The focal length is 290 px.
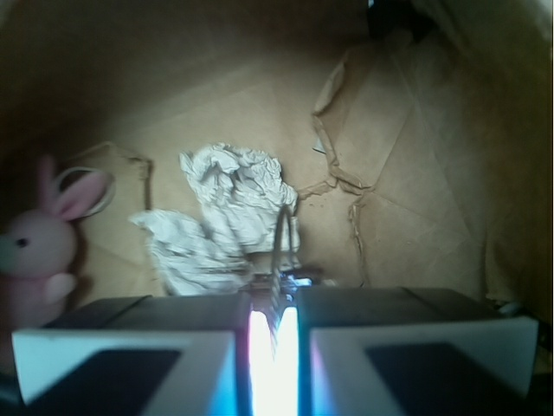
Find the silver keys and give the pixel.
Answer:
(280, 251)

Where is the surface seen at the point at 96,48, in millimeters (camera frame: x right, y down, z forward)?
(-79, -77, 127)

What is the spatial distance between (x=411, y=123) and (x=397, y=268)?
75 millimetres

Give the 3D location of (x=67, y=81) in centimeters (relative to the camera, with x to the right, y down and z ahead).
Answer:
(-9.7, -6.5, 13.4)

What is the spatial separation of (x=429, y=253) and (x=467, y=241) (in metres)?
0.020

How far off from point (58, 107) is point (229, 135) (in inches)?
3.62

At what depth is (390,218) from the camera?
5.77 inches

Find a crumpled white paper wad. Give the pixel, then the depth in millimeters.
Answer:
(230, 198), 140 millimeters

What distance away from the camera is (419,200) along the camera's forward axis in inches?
5.72

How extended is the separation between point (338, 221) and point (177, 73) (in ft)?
0.383

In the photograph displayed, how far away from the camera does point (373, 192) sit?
148 mm

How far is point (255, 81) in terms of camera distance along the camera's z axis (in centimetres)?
15.4

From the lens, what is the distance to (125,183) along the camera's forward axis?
0.154 m

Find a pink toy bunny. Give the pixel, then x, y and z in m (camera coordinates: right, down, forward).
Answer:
(39,246), at (-0.106, 0.016, 0.128)

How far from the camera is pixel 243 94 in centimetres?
15.5

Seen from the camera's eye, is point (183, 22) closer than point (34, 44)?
No

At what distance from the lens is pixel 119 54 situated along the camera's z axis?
13.5 centimetres

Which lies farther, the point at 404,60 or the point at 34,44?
the point at 404,60

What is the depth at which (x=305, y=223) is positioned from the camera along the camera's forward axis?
0.490 feet
